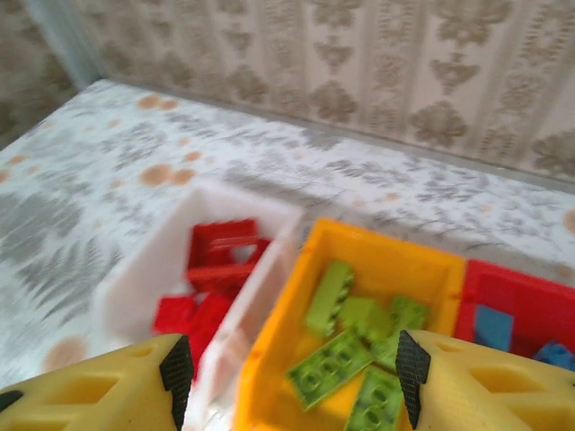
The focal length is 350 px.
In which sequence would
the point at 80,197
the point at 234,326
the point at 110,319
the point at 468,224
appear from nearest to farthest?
the point at 234,326 < the point at 110,319 < the point at 468,224 < the point at 80,197

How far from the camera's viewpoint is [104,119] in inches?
22.01

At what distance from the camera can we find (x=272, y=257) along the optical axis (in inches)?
11.00

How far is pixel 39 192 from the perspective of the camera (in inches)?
18.50

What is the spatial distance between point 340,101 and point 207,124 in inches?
7.85

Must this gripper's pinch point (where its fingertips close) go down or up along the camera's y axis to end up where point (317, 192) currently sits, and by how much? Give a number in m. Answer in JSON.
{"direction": "up", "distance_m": 0.063}

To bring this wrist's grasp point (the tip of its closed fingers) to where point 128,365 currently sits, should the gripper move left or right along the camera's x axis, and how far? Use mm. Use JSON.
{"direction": "left", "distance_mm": 34}

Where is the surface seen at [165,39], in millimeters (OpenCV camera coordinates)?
(-195, -275, 545)

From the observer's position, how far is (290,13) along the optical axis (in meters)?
0.419

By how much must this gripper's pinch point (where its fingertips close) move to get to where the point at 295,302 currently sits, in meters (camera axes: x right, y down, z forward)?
(0.003, 0.031, 0.176)

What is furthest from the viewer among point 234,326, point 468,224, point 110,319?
point 468,224

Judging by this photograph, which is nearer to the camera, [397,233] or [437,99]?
[397,233]

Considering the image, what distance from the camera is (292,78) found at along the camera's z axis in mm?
488

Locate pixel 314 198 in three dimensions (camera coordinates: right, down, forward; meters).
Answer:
(0.029, -0.019, 0.414)

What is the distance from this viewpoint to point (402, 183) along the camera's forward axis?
0.415m

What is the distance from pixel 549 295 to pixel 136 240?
395mm

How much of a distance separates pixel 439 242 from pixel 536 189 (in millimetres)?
139

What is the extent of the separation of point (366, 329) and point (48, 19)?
0.698m

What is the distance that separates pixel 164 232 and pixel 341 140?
266 millimetres

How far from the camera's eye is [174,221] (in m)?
0.324

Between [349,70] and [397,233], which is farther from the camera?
[349,70]

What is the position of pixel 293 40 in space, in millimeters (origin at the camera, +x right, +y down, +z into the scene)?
(4, -222, 444)

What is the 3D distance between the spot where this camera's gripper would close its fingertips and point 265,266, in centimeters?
18.3

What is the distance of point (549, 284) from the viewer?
242mm

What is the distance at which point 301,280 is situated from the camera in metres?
0.271

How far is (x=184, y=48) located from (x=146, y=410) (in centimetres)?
57.6

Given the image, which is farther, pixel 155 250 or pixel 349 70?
pixel 349 70
